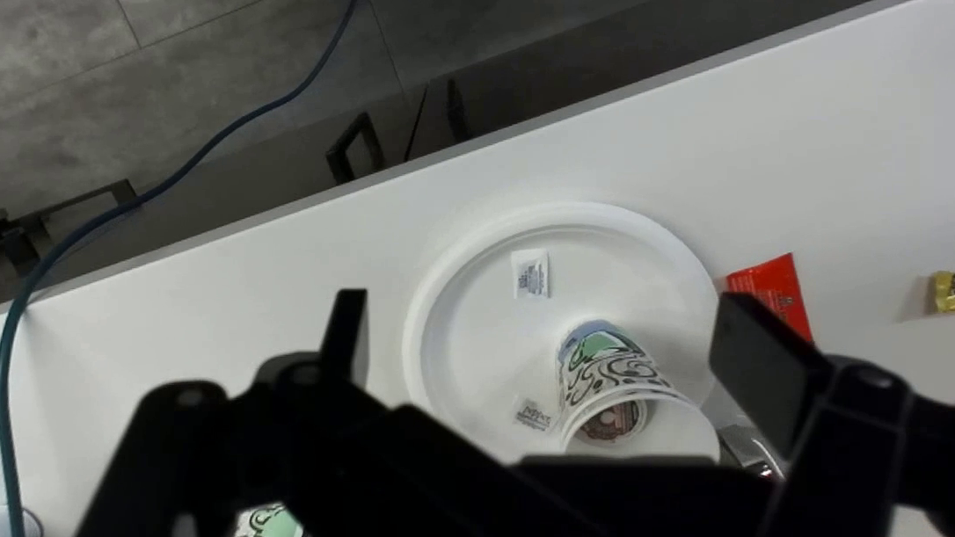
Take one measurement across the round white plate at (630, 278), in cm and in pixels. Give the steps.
Real size: about 22.6 cm
Opposite edges: (405, 377), (707, 274)
Apparent size = sqrt((707 - 405)^2 + (377 - 274)^2) = 319 px
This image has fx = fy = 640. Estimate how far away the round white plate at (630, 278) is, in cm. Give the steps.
Distance from the camera = focal length * real size / apparent size = 640 * 22.6 / 319 = 45.3 cm
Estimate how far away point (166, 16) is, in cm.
128.4
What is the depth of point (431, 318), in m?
0.47
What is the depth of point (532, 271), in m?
0.46
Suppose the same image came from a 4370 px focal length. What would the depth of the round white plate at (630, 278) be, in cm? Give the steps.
Distance from the camera = focal length * real size / apparent size = 4370 * 22.6 / 319 = 309.6 cm
